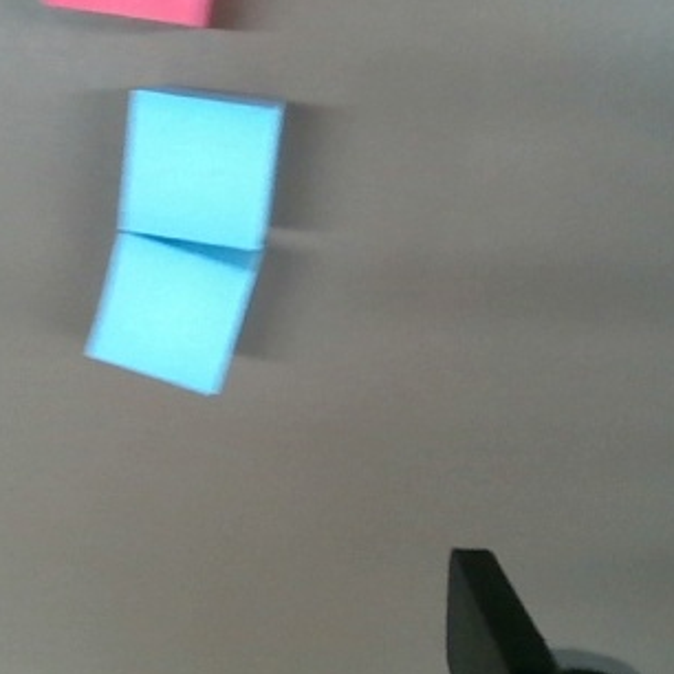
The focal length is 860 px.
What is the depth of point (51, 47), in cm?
41.0
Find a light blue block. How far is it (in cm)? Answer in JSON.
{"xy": [170, 313], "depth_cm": 37.8}
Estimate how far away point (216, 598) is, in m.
0.484
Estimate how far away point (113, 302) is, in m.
0.379
